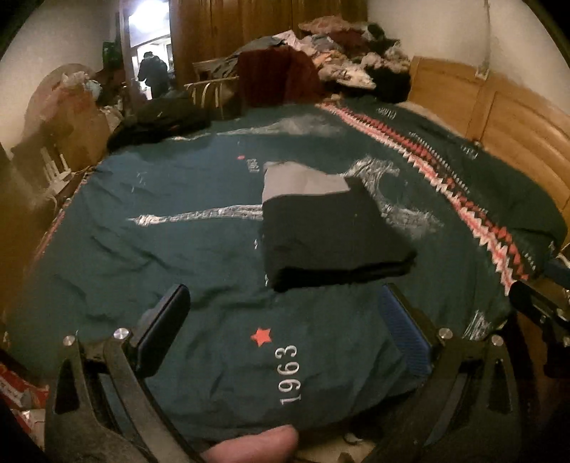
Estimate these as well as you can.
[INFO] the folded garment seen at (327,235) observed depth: 42.2 cm
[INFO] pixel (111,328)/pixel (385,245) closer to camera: pixel (111,328)
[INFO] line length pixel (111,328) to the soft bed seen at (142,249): 18.6 cm
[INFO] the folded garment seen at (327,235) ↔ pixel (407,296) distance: 19.3 cm
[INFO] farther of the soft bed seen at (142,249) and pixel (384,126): pixel (384,126)
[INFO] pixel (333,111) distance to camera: 113.0 cm
